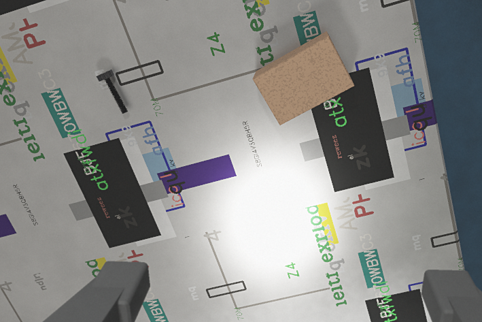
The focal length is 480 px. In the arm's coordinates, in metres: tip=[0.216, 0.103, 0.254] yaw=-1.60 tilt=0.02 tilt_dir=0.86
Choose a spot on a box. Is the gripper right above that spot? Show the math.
Box: pixel (302, 78)
Where the gripper would land: (297, 60)
Gap right in the image ≈ 0.004 m
Gap up in the image ≈ -0.015 m
Image right, in the arm's axes = (cos(yaw), sin(yaw)) = (cos(-1.60), sin(-1.60)) = (-0.029, -1.000)
Image up, in the arm's axes = (-sin(yaw), cos(yaw)) = (1.000, -0.029)
Move = gap right × image right + gap up × image up = 0.004 × (-0.029, -1.000) + (-0.015) × (1.000, -0.029) = (-0.015, -0.004) m
Goal = tip + move = (0.216, 0.103) + (-0.015, -0.004) = (0.201, 0.099) m
Length of the move = √((-0.015)² + (-0.004)²) = 0.016 m
Lined up (within 0.02 m)? 0.016 < 0.02, so yes
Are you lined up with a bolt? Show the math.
Bolt: pixel (112, 88)
Where the gripper would land: (297, 60)
Gap right in the image ≈ -0.162 m
Gap up in the image ≈ -0.034 m
Image right, in the arm's axes = (cos(yaw), sin(yaw)) = (cos(-1.60), sin(-1.60)) = (-0.029, -1.000)
Image up, in the arm's axes = (-sin(yaw), cos(yaw)) = (1.000, -0.029)
Move = gap right × image right + gap up × image up = -0.162 × (-0.029, -1.000) + (-0.034) × (1.000, -0.029) = (-0.029, 0.163) m
Goal = tip + move = (0.216, 0.103) + (-0.029, 0.163) = (0.187, 0.266) m
Length of the move = √((-0.029)² + 0.163²) = 0.166 m
Lined up (within 0.02 m)? 0.166 ≥ 0.02, so no
